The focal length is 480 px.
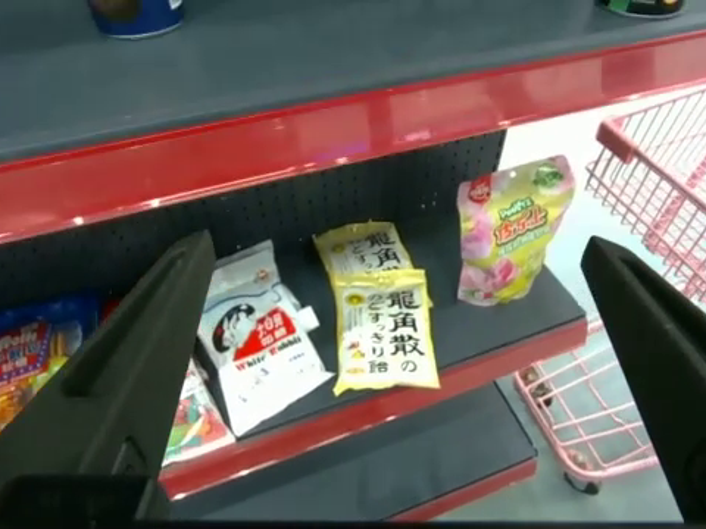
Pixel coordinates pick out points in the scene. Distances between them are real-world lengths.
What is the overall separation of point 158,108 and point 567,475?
102.8 cm

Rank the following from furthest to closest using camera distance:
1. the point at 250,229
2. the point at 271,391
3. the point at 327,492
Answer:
1. the point at 327,492
2. the point at 250,229
3. the point at 271,391

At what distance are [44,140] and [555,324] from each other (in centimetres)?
62.8

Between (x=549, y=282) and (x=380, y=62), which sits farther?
(x=549, y=282)

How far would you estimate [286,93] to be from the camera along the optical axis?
28.7 centimetres

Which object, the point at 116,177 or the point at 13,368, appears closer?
the point at 116,177

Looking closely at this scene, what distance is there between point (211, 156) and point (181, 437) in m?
0.39

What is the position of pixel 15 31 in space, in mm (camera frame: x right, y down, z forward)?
(-260, -179, 380)

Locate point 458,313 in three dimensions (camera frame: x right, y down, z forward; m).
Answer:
(0.150, 0.071, 0.687)

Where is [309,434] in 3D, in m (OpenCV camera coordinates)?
(-0.054, 0.210, 0.593)

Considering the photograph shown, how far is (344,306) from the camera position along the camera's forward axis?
26.28 inches

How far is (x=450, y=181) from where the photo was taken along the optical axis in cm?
80.1

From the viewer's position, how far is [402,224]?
808 millimetres

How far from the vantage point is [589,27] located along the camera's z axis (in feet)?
1.11

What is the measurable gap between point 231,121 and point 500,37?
0.19 metres

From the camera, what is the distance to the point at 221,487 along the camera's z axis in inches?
35.53

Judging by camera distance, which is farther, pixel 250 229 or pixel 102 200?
pixel 250 229

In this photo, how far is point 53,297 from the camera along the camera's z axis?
678mm

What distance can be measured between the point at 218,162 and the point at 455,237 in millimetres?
557

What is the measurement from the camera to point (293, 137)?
11.59 inches

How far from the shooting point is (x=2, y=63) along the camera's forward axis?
33.6 cm

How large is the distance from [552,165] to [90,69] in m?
0.53

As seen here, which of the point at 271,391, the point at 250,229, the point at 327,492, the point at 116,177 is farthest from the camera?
the point at 327,492
